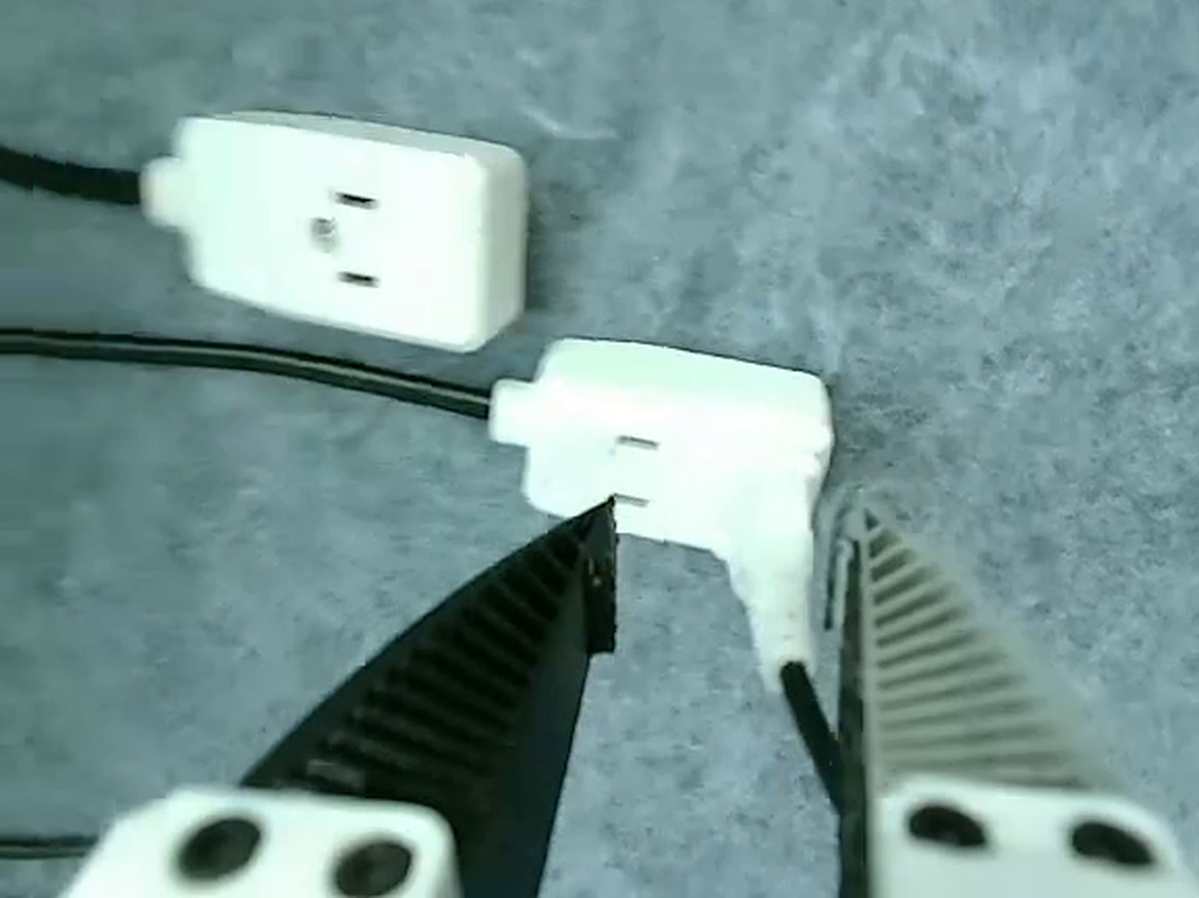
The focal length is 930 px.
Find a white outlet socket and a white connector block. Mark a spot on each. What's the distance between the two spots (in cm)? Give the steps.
White outlet socket: at (343, 233), depth ≈ 13.5 cm
White connector block: at (664, 438), depth ≈ 15.0 cm
Difference across the image ≈ 5.5 cm
Depth difference = 15.0 - 13.5 = 1.5 cm
Straight-line distance = √(difference across the image² + depth difference²) = √(5.5² + 1.5²) = 5.7 cm
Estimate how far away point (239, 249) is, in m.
0.140
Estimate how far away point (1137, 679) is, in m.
0.191
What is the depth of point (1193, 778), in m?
0.201
